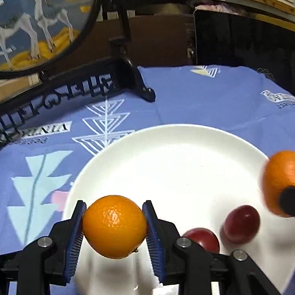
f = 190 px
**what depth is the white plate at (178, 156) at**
Depth: 25.8cm.

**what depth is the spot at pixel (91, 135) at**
Depth: 31.9cm.

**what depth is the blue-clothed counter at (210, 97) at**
Depth: 40.7cm.

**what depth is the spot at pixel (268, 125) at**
Depth: 32.2cm.

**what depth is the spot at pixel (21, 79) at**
Depth: 91.7cm.

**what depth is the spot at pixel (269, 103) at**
Depth: 37.6cm.

